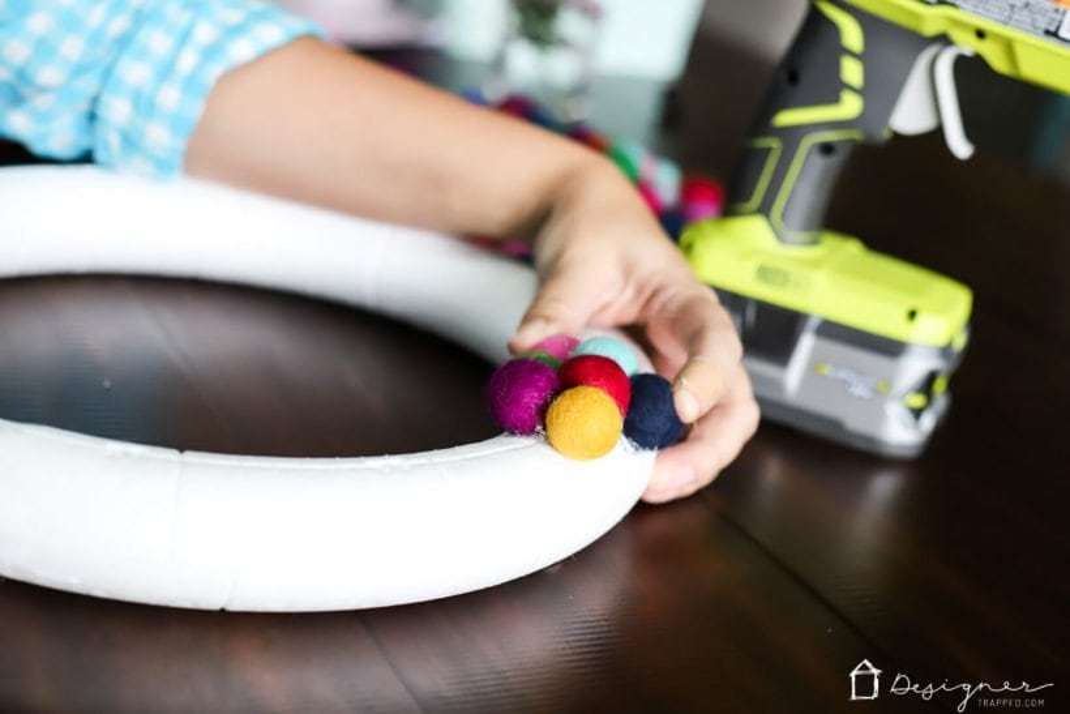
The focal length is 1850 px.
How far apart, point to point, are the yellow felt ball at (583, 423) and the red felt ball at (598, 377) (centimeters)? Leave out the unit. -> 2.0
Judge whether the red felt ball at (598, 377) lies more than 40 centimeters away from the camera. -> Yes
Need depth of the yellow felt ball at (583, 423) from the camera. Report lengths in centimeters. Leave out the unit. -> 57.5
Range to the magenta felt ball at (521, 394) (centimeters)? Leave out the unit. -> 58.8
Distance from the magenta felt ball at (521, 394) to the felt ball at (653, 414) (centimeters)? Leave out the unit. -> 4.4
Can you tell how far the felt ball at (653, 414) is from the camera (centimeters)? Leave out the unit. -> 59.8
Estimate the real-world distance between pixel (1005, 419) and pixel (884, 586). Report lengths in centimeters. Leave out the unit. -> 16.2
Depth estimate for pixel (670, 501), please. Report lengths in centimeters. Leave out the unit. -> 64.2
